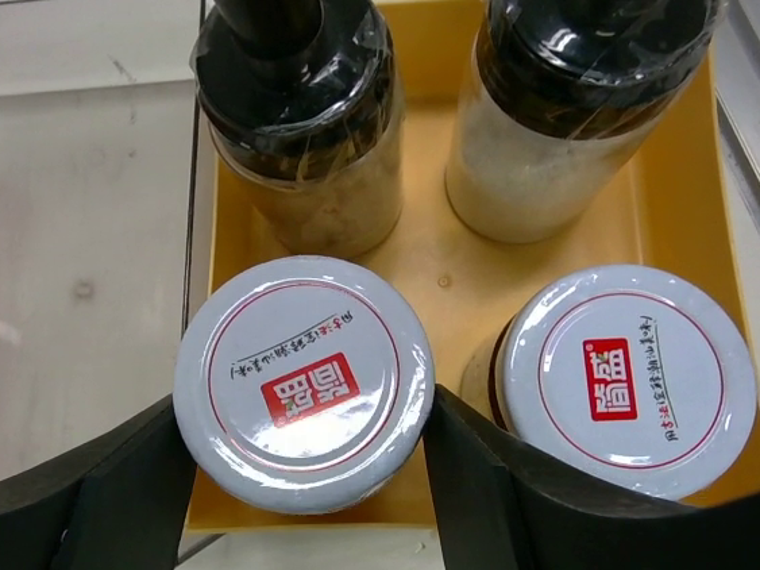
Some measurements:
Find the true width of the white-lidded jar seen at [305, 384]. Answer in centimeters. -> 6.0 cm
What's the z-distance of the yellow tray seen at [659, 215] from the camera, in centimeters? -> 21.8 cm
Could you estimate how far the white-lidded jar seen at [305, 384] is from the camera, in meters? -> 0.119 m
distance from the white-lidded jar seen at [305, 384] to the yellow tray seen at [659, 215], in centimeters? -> 18.2 cm
